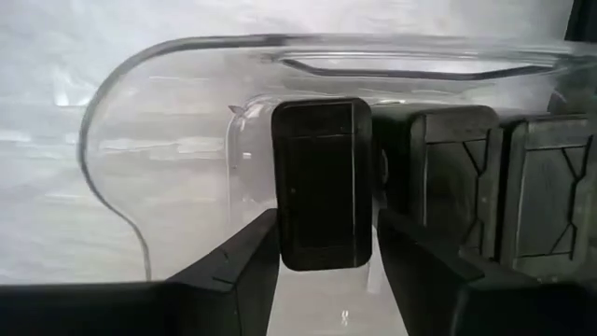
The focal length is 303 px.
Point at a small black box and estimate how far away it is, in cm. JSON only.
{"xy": [321, 182], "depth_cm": 9.7}
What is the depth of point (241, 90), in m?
0.171
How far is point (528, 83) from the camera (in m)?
0.171
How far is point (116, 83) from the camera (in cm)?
16.9
